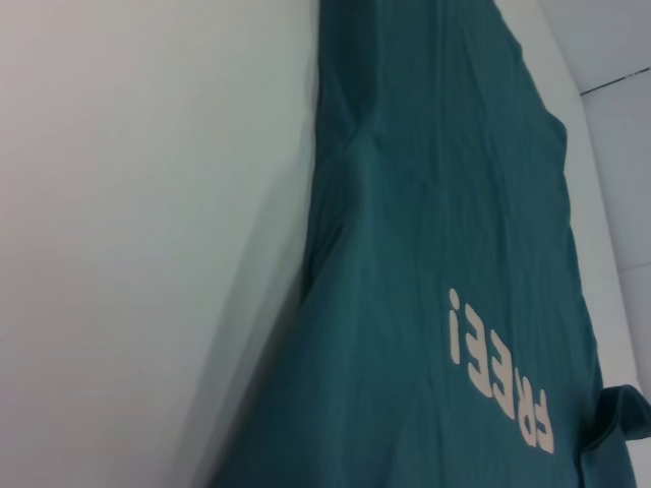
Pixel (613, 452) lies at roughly 51.8 cm from the camera.
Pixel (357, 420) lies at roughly 24.1 cm from the camera.
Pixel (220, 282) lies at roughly 20.2 cm from the camera.
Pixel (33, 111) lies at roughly 15.9 cm from the camera.
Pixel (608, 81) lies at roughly 114.9 cm from the camera.
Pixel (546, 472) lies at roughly 42.6 cm from the camera.
